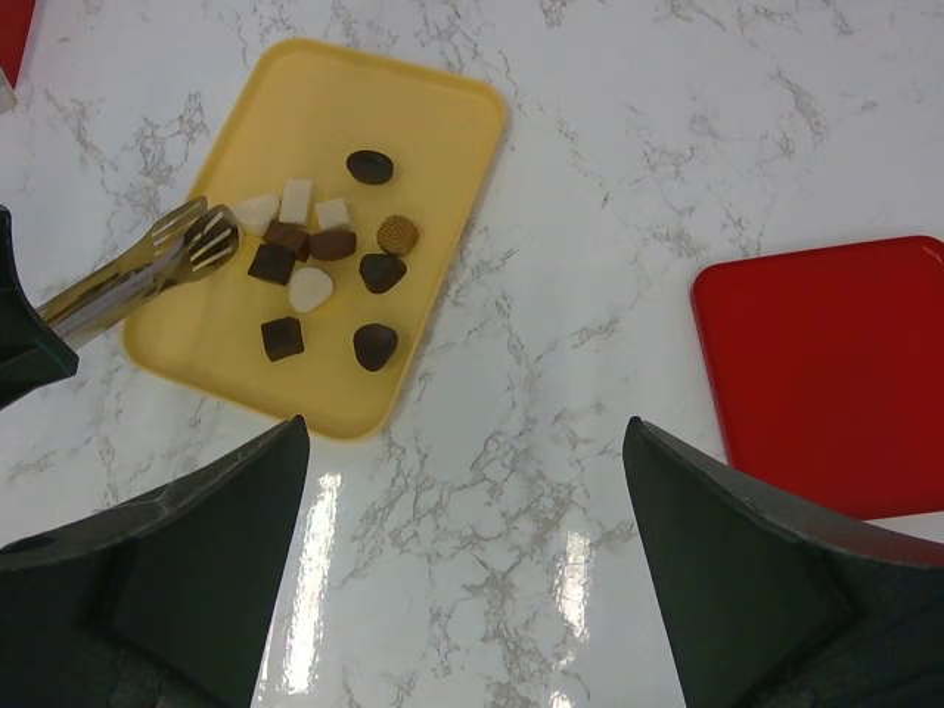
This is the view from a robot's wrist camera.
### In which direction, right or left, would the yellow tray near (319, 102) travel across the frame if it were brought toward the middle?
A. right
B. left
A. right

### From the camera's view, to which side is the gripper displaced from the red lid near (823, 339), left or right?
A. left
B. right
A. left

### As a shutter curtain closes across the frame starting from the right, which is hidden last, the chocolate near (381, 272) or the red lid near (823, 339)?
A. the chocolate
B. the red lid
A. the chocolate

### Would packing the chocolate near (381, 272) away shrink the tally of items right of the gripper in the camera's view?
A. no
B. yes
A. no

